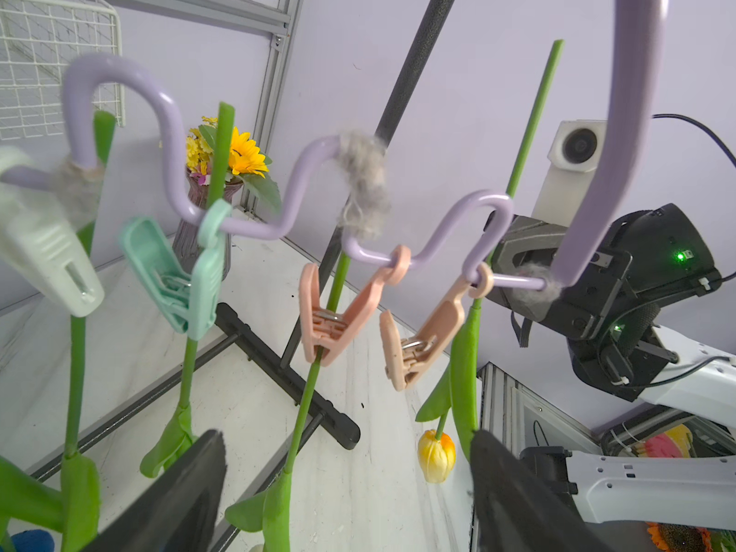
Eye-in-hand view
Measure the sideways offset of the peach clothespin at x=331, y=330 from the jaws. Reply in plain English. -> I'd say 0.8 centimetres to the left.
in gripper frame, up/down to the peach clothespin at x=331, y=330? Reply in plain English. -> Looks like 1.0 centimetres up.
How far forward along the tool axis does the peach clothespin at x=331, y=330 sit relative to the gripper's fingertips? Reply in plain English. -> 4.3 centimetres along the approach axis.
